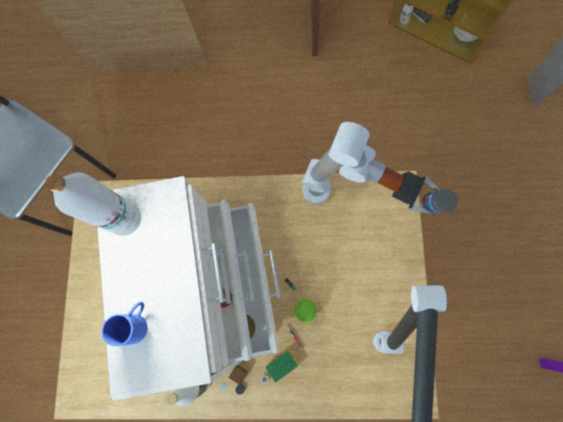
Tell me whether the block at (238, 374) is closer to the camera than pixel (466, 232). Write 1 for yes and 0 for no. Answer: 1
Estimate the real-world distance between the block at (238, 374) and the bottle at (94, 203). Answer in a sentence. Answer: As the crow flies, the block at (238, 374) to the bottle at (94, 203) is 2.6 feet.
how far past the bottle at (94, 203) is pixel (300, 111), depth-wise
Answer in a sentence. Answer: Relative to the camera, pixel (300, 111) is deeper than the bottle at (94, 203) by 5.0 feet.
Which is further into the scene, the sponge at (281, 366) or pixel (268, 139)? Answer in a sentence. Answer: From the camera's viewpoint, the farther of the sponge at (281, 366) and pixel (268, 139) is pixel (268, 139).
